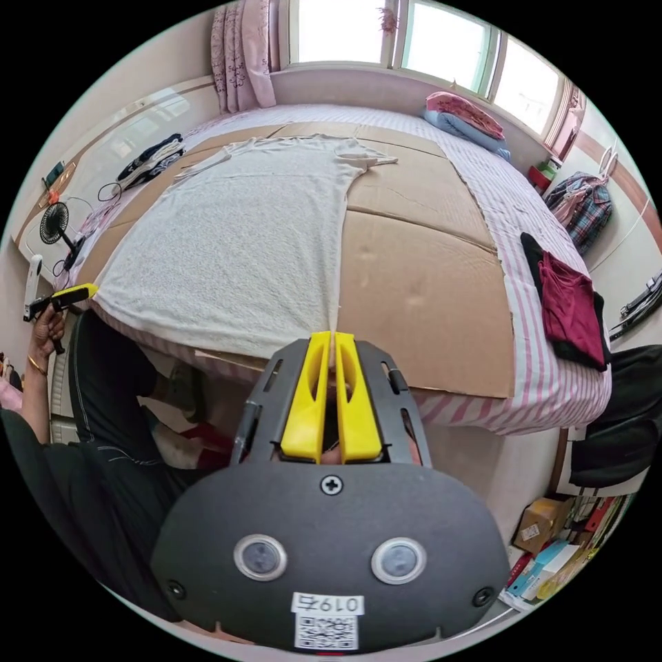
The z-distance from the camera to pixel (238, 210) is 0.37m.
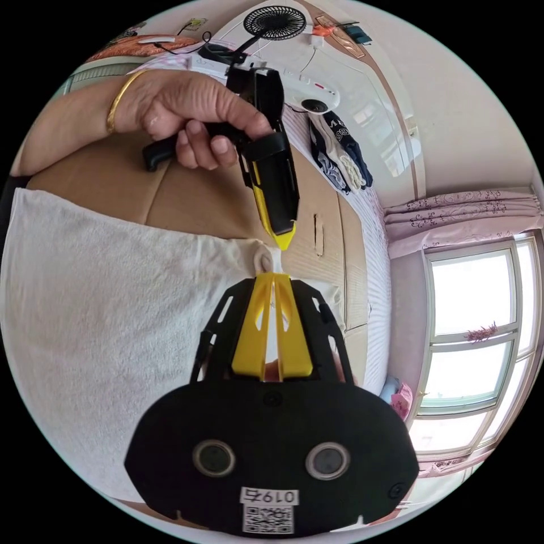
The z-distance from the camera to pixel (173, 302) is 0.18m.
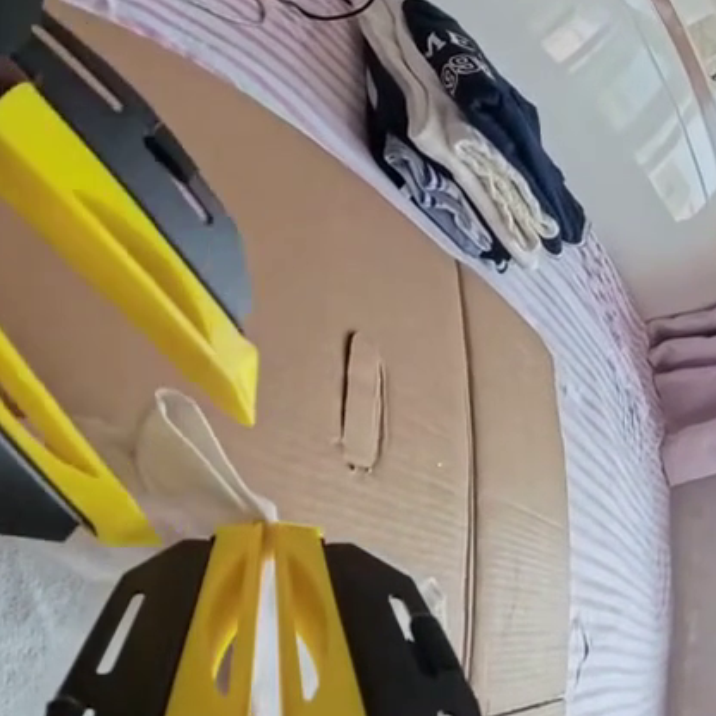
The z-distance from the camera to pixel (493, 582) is 0.55m.
